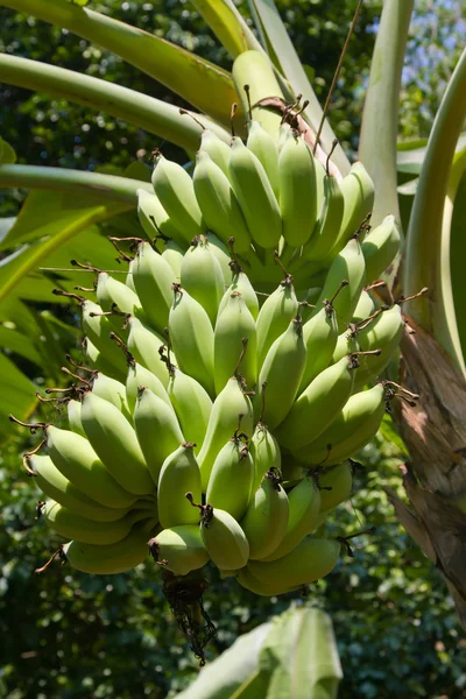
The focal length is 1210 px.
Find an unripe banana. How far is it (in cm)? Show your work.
Position in the image: (297, 190)
Opposite edges: (292, 131), (299, 246)
Size in the image = sqrt((299 - 292)^2 + (246 - 131)^2) = 115 px
True size ≈ 11.8 cm
Distance = focal length * true size / size in the image = 1210 * 11.8 / 115 = 124.2 cm
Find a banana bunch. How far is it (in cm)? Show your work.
Position in the image: (228, 372)
Opposite edges: (159, 564), (305, 145)
Size in the image = sqrt((305 - 159)^2 + (564 - 145)^2) = 444 px
True size ≈ 42.5 cm
Distance = focal length * true size / size in the image = 1210 * 42.5 / 444 = 115.8 cm
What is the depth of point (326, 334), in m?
1.146
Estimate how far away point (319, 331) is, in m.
1.148
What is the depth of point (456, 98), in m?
1.399
